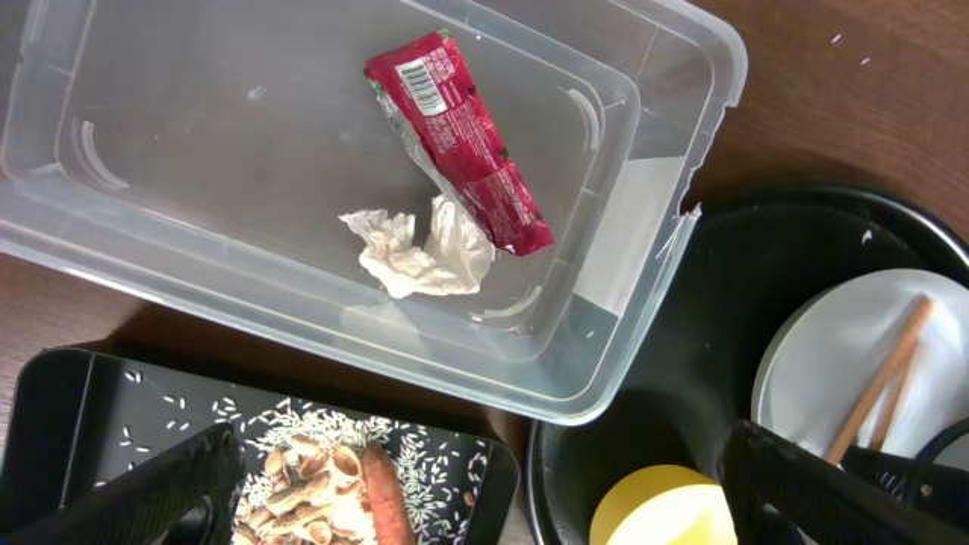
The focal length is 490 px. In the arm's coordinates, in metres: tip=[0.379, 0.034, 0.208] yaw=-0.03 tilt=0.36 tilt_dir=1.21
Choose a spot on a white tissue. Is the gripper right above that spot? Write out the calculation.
White tissue: pixel (442, 270)
Spot straight below the gripper: (444, 296)
Offset right in the picture ≈ 0.000 m
Offset up in the picture ≈ 0.015 m
Picture right, in the arm's axes = (cos(yaw), sin(yaw)) = (cos(-0.03), sin(-0.03)) = (1.000, -0.030)
Picture up, in the arm's axes = (-sin(yaw), cos(yaw)) = (0.030, 1.000)
Move = offset right · picture right + offset up · picture up = 0.000 · (1.000, -0.030) + 0.015 · (0.030, 1.000) = (0.000, 0.015) m
New position = tip + move = (0.379, 0.034) + (0.000, 0.015) = (0.379, 0.049) m
Distance to move = √(0.000² + 0.015²) = 0.015 m
Lined up (within 0.02 m)? 0.015 < 0.02, so yes
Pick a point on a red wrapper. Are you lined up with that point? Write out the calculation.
Red wrapper: pixel (418, 73)
Spot straight below the gripper: (444, 296)
Offset right in the picture ≈ -0.013 m
Offset up in the picture ≈ 0.123 m
Picture right, in the arm's axes = (cos(yaw), sin(yaw)) = (cos(-0.03), sin(-0.03)) = (1.000, -0.030)
Picture up, in the arm's axes = (-sin(yaw), cos(yaw)) = (0.030, 1.000)
Move = offset right · picture right + offset up · picture up = -0.013 · (1.000, -0.030) + 0.123 · (0.030, 1.000) = (-0.009, 0.123) m
New position = tip + move = (0.379, 0.034) + (-0.009, 0.123) = (0.370, 0.157) m
Distance to move = √((-0.009)² + 0.123²) = 0.123 m
Lined up (within 0.02 m)? 0.123 ≥ 0.02, so no
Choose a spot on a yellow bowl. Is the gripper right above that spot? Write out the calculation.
Yellow bowl: pixel (663, 506)
Spot straight below the gripper: (444, 296)
Offset right in the picture ≈ 0.135 m
Offset up in the picture ≈ -0.133 m
Picture right, in the arm's axes = (cos(yaw), sin(yaw)) = (cos(-0.03), sin(-0.03)) = (1.000, -0.030)
Picture up, in the arm's axes = (-sin(yaw), cos(yaw)) = (0.030, 1.000)
Move = offset right · picture right + offset up · picture up = 0.135 · (1.000, -0.030) + (-0.133) · (0.030, 1.000) = (0.131, -0.137) m
New position = tip + move = (0.379, 0.034) + (0.131, -0.137) = (0.510, -0.103) m
Distance to move = √(0.131² + (-0.137)²) = 0.190 m
Lined up (within 0.02 m)? 0.190 ≥ 0.02, so no
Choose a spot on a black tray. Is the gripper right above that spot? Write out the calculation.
Black tray: pixel (782, 244)
Spot straight below the gripper: (444, 296)
Offset right in the picture ≈ 0.232 m
Offset up in the picture ≈ 0.027 m
Picture right, in the arm's axes = (cos(yaw), sin(yaw)) = (cos(-0.03), sin(-0.03)) = (1.000, -0.030)
Picture up, in the arm's axes = (-sin(yaw), cos(yaw)) = (0.030, 1.000)
Move = offset right · picture right + offset up · picture up = 0.232 · (1.000, -0.030) + 0.027 · (0.030, 1.000) = (0.233, 0.020) m
New position = tip + move = (0.379, 0.034) + (0.233, 0.020) = (0.612, 0.054) m
Distance to move = √(0.233² + 0.020²) = 0.234 m
Lined up (within 0.02 m)? 0.234 ≥ 0.02, so no
